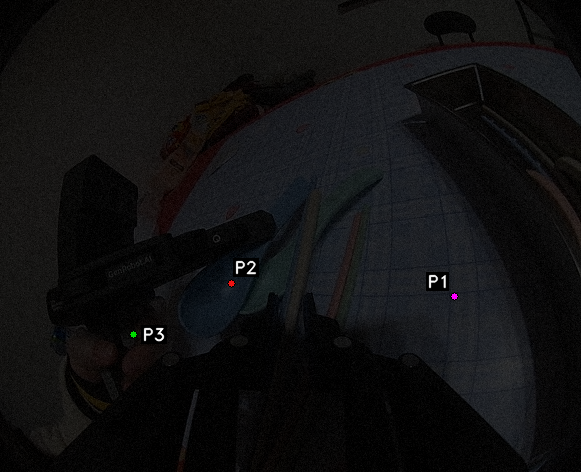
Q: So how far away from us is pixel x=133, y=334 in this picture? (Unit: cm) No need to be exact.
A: 12
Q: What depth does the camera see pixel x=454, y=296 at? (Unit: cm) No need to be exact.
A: 9
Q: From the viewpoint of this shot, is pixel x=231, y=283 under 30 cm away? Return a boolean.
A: true
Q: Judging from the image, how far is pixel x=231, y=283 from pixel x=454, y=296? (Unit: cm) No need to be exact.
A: 13
